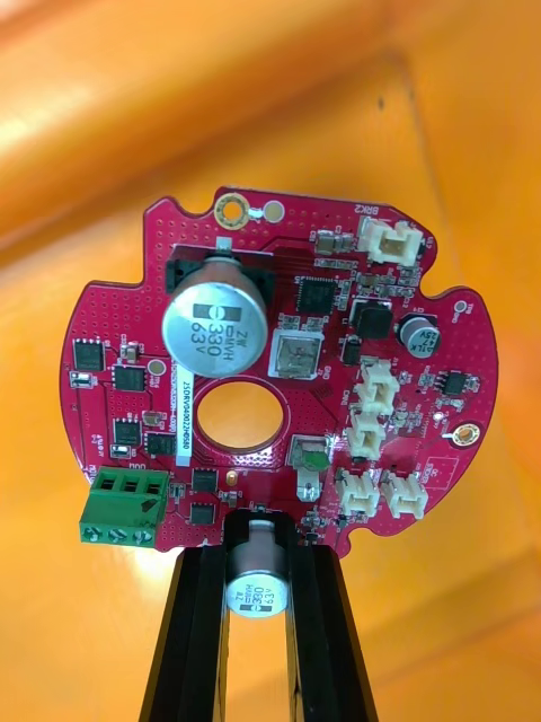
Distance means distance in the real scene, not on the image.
**Measure the straight-line distance from the point at (52, 662) to the point at (471, 469). No need to be exact.**
8 inches

**Estimate how far from the lens the point at (320, 69) is. No need to be exact.**
5 inches

**Give the depth of the board near (282, 384) relative to the camera. No need to be exact.**
4 inches

**Distance between the board near (282, 384) and the point at (320, 69) please
No need to be exact.**
3 inches

**camera to the point at (112, 263) distance pls
No need to be exact.**
5 inches

